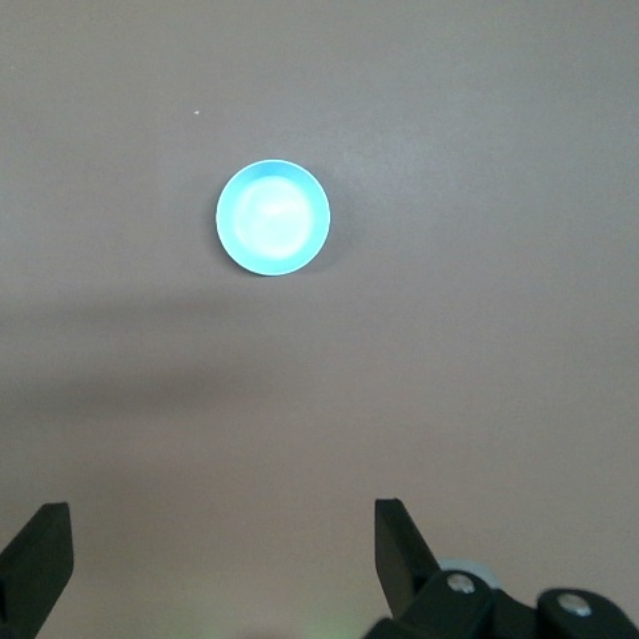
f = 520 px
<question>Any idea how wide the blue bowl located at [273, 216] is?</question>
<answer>Approx. 12.4 centimetres.</answer>
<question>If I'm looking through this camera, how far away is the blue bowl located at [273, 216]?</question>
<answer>Approx. 57.7 centimetres.</answer>
